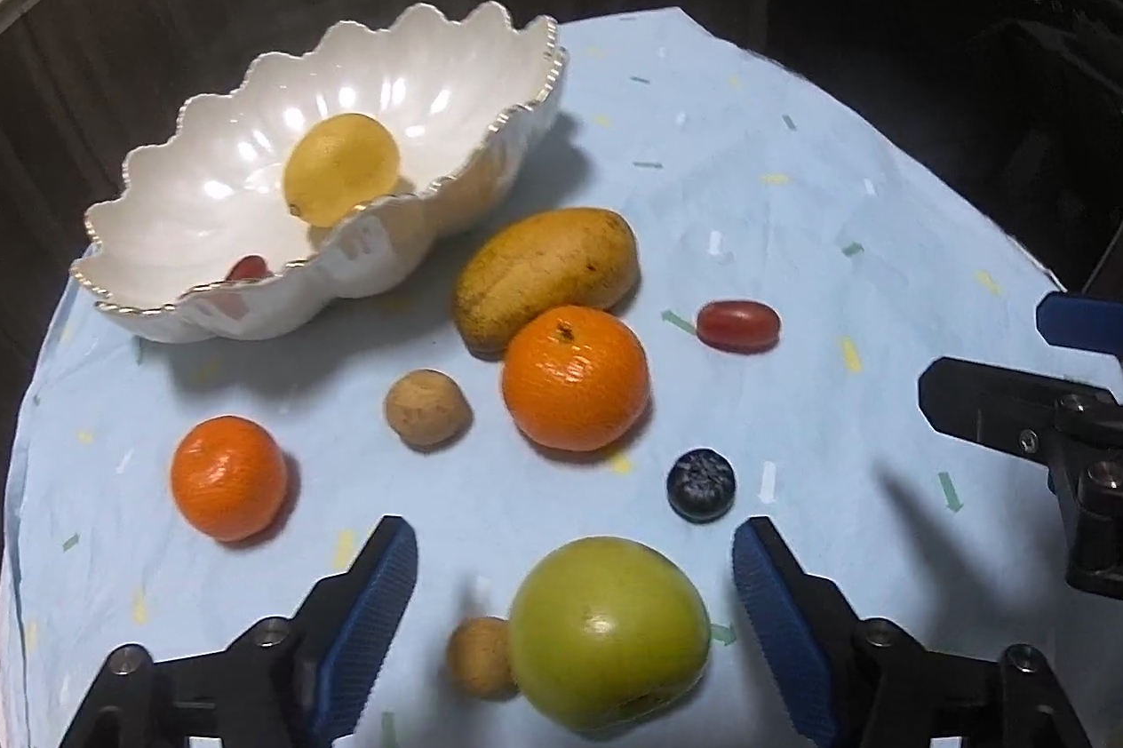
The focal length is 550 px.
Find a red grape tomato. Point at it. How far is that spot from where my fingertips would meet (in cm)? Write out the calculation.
Where the fingertips would meet: pixel (574, 525), depth ≈ 13.1 cm
Red grape tomato: pixel (738, 326), depth ≈ 18.8 cm
Ahead = object depth - fingertip depth = 18.8 - 13.1 = 5.7 cm
Right of the fingertips ≈ 5.9 cm
Down from the fingertips ≈ -5.5 cm
Total distance = √(ahead² + right² + down²) = √(5.7² + 5.9² + (-5.5)²) = 9.9 cm
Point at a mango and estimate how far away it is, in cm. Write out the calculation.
Pixel: (547, 274)
Opposite edges: (452, 313), (634, 235)
Size in the image = √((634 - 452)² + (313 - 235)²) = 198 px
Physical size ≈ 7.4 cm
Depth = focal length · physical size / size in the image = 550 · 7.4 / 198 = 20.6 cm
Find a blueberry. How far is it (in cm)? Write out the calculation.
Pixel: (701, 483)
Opposite edges: (700, 449), (700, 524)
Size in the image = 524 - 449 = 75 px
Physical size ≈ 2.3 cm
Depth = focal length · physical size / size in the image = 550 · 2.3 / 75 = 16.9 cm
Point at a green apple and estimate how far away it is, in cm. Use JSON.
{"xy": [609, 632], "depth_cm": 10.5}
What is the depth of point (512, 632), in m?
0.115
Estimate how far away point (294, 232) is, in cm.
26.1
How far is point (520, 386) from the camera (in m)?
0.161
